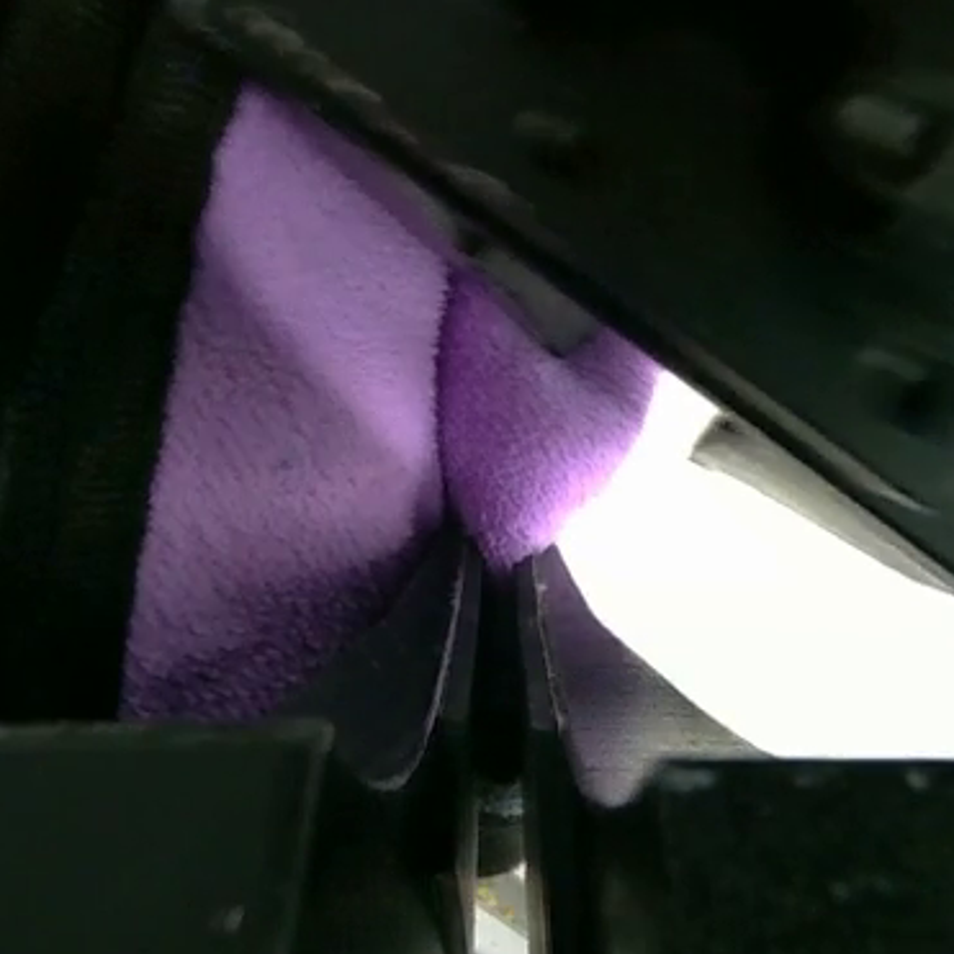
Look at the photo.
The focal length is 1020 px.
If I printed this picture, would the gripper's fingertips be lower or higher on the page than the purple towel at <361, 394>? lower
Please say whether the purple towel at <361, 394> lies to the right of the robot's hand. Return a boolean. false
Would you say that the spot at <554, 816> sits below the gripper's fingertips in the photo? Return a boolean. true
